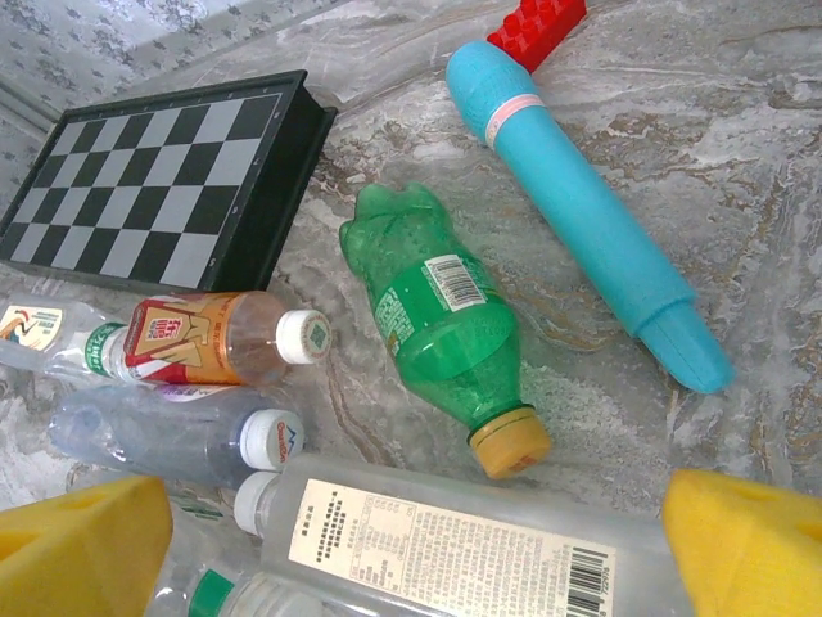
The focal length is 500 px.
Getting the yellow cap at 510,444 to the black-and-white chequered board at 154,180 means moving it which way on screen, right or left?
Left
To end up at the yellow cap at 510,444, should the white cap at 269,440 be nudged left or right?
Right
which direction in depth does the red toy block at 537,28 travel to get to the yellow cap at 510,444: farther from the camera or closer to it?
Closer
